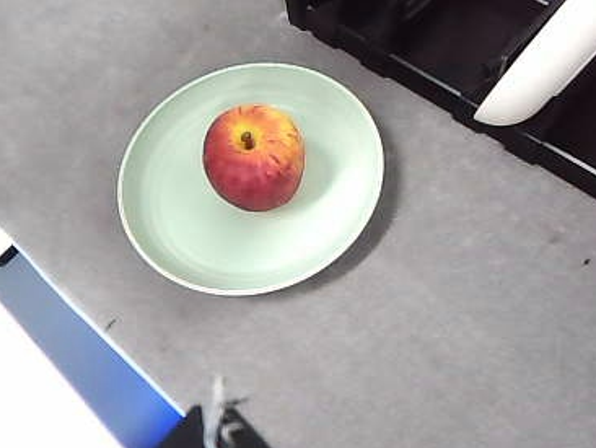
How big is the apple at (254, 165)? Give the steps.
Physical size ~ 7.4 cm
Edge pixels: (254, 105), (254, 210)
Apparent size = 210 - 105 = 105 px
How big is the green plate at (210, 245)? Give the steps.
Physical size ~ 19.7 cm
Edge pixels: (119, 179), (381, 179)
Apparent size = 381 - 119 = 262 px
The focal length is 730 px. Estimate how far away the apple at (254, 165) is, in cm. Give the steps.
Depth = focal length * physical size / apparent size = 730 * 7.4 / 105 = 51.4 cm
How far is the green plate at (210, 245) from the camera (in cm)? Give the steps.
Depth = focal length * physical size / apparent size = 730 * 19.7 / 262 = 54.9 cm
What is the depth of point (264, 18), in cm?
63.3
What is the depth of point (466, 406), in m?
0.465
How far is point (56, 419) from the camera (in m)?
0.520
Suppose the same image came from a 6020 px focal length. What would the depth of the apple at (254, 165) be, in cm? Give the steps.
Depth = focal length * physical size / apparent size = 6020 * 7.4 / 105 = 424.3 cm
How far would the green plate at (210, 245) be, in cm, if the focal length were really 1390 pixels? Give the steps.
Depth = focal length * physical size / apparent size = 1390 * 19.7 / 262 = 104.5 cm
